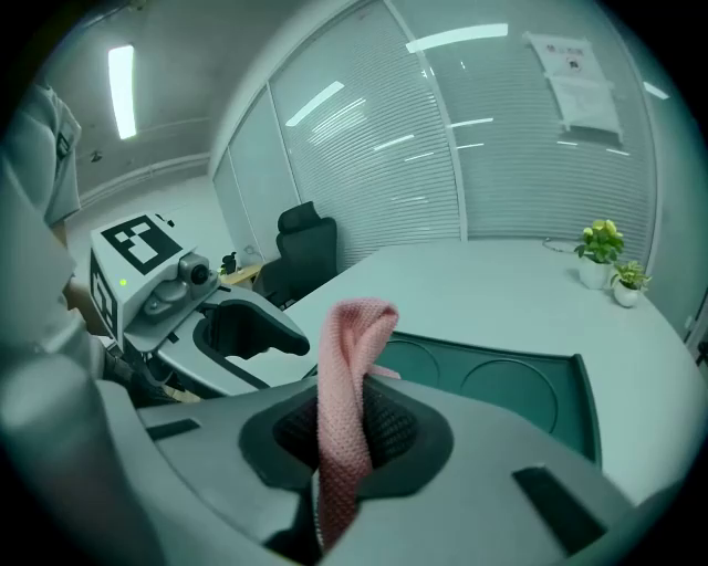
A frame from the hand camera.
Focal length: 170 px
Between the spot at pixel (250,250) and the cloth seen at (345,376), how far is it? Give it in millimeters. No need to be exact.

2495

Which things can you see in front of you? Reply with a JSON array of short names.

["pink cloth", "green tray", "white table", "potted plants", "office chair", "gripper with black and white markers", "glass partition with blinds", "paper sign", "ceiling light"]

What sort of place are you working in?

You are in an office-like room with glass partitions and blinds.

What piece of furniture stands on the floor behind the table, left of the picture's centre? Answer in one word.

Chair

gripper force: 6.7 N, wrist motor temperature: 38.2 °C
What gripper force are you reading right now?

6.7 N

